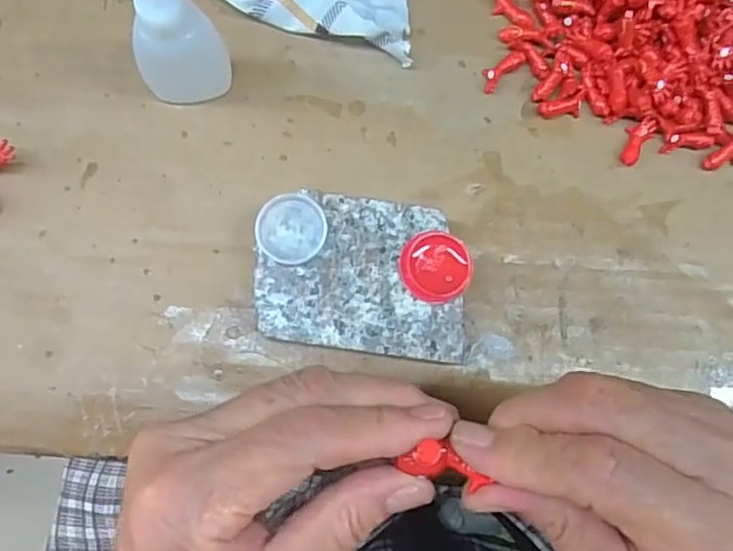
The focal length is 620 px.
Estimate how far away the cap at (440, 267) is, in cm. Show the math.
Endpoints: (399, 267), (472, 267)
Actual size ≈ 2.9 cm
Apparent size = 472 − 399 = 73 px
Depth = focal length × actual size / apparent size = 620 × 2.9 / 73 = 24.6 cm
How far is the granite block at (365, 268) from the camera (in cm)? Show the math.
Endpoints: (254, 297), (462, 298)
Actual size ≈ 8.4 cm
Apparent size = √((462 − 254)² + (298 − 297)²) = 208 px
Depth = focal length × actual size / apparent size = 620 × 8.4 / 208 = 25.0 cm
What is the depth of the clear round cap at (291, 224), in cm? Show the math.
Endpoints: (254, 228), (328, 228)
Actual size ≈ 2.9 cm
Apparent size = 328 − 254 = 74 px
Depth = focal length × actual size / apparent size = 620 × 2.9 / 74 = 24.3 cm
